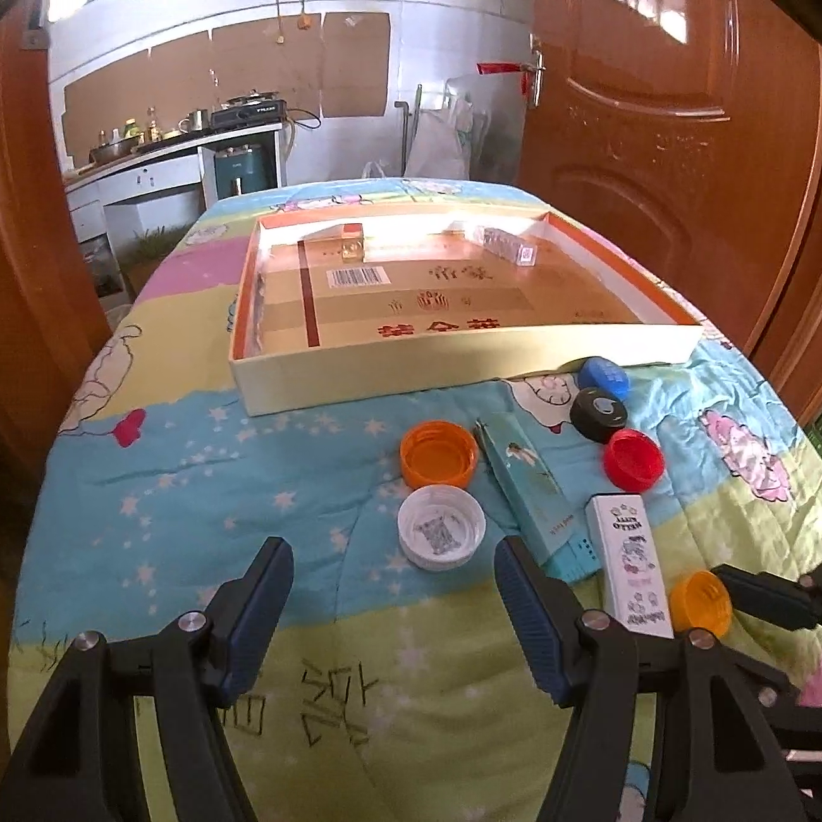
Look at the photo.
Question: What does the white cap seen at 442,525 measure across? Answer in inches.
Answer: About 1.2 in.

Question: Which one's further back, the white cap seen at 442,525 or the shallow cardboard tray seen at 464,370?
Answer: The shallow cardboard tray, by depth.

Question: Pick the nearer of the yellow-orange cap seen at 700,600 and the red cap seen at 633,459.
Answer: That's the yellow-orange cap.

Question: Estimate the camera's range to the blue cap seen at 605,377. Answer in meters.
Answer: About 0.186 m from the camera.

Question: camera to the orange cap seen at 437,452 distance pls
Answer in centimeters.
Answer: I'd say 15.5 cm.

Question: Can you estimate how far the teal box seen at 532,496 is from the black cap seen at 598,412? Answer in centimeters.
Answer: Close to 6.4 cm.

